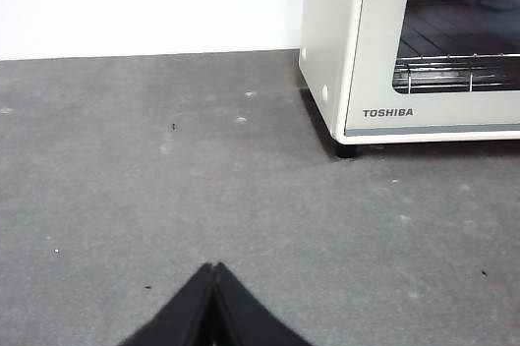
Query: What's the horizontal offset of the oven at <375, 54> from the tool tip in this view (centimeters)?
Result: Right: 12.7cm
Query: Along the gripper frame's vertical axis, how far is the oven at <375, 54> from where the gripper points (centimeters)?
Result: Up: 4.5cm
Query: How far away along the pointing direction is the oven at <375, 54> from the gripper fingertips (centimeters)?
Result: 26.3cm
